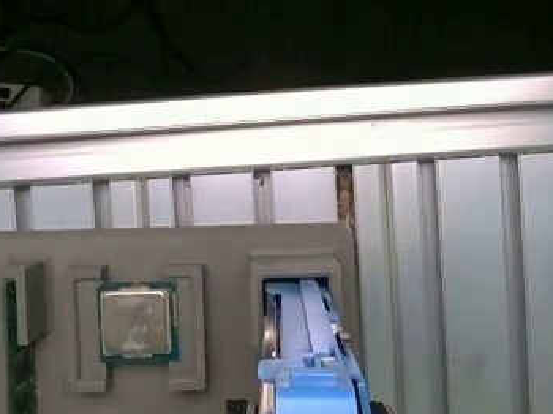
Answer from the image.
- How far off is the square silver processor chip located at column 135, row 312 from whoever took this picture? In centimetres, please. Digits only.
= 28.9
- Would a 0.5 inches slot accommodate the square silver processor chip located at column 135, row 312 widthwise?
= No
